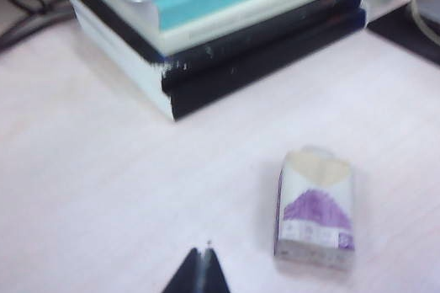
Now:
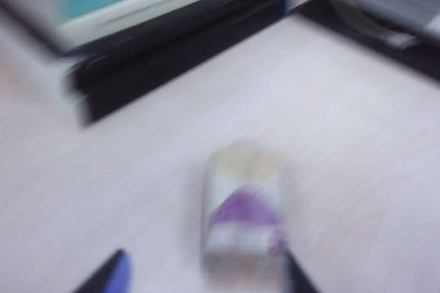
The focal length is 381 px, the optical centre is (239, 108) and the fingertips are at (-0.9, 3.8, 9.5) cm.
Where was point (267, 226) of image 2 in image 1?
[336, 226]
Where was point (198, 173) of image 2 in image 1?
[273, 170]
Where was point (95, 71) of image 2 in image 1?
[189, 72]
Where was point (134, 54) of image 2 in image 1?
[221, 60]
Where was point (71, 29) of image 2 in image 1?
[171, 37]
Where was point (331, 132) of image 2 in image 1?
[402, 145]
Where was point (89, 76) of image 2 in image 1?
[184, 76]
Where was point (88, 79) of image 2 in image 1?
[182, 79]
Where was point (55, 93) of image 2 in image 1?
[153, 90]
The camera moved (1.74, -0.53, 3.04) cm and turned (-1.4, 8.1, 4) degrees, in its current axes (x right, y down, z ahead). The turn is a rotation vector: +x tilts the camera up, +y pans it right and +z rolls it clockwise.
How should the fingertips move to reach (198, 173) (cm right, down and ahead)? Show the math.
Match in image 1: (273, 170)
Lens distortion: small
With the camera's turn undone = (273, 170) rotated by (1.4, -8.1, -4) degrees = (223, 160)
Parallax in x = 223 - 198 = 25 px
Pixels from centre = 223 - 239 = -16 px
Depth = (focal length × move right - pixels from centre × move ahead) / parallax = (381 × 1.74 - (-16) × 3.04) / 25 = (662.94 - (-48.64)) / 25 = 711.58 / 25 = 28.5 cm
Right of the camera = (x - centre x) × depth / focal length = (198 - 239) × 28.5 / 381 = -3.1 cm
Down from the camera = (y - centre y) × depth / focal length = (173 - 108) × 28.5 / 381 = 4.9 cm
Offset = (right, down, depth) - fingertips = (-3.1, 4.9, 28.5) - (-0.9, 3.8, 9.5) = (-2.2, 1.1, 19.0) cm
Between the fingers? no
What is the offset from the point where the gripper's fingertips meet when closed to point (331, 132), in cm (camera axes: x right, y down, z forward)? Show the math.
Match in image 1: (402, 145)
Lens distortion: small, but there's too little parallax to triangulate reliably
Depth ≈ 33.3 cm
Right of the camera = (x - centre x) × depth / focal length = (331 - 239) × 33.3 / 381 = 8.0 cm
Down from the camera = (y - centre y) × depth / focal length = (132 - 108) × 33.3 / 381 = 2.1 cm
Offset = (right, down, depth) - fingertips = (8.0, 2.1, 33.3) - (-0.9, 3.8, 9.5) = (8.9, -1.7, 23.8) cm
Between the fingers? no
